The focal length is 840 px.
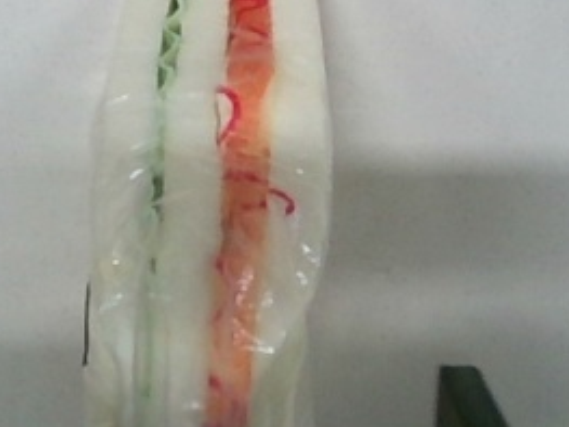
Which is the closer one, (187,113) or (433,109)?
(187,113)

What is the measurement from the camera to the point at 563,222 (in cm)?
24.7

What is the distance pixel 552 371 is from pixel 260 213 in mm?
131

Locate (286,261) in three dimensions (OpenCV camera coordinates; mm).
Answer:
(0, 9, 163)

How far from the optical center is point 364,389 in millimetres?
256

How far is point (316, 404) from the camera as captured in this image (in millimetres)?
257

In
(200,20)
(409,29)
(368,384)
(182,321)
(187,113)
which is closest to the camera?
(182,321)

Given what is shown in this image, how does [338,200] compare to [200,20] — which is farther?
[338,200]

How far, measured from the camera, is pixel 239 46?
193mm

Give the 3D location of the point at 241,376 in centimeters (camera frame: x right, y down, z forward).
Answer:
(-0.8, 2.8, 15.0)

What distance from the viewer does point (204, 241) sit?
6.44 inches

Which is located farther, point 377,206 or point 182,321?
point 377,206

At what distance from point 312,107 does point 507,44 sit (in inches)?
3.26

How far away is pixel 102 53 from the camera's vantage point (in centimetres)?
23.3

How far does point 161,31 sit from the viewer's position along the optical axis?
200 mm

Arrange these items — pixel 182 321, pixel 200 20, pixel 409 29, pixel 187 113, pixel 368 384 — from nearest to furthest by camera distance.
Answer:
pixel 182 321, pixel 187 113, pixel 200 20, pixel 409 29, pixel 368 384

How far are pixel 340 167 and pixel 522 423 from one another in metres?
0.095

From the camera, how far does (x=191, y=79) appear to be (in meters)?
0.186

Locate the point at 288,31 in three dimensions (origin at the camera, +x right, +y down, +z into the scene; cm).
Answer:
(0.1, -4.3, 19.6)

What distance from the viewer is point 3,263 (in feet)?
0.803

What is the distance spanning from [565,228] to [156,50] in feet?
0.430

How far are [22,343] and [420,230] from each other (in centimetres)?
12.1

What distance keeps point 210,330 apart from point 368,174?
10.1cm
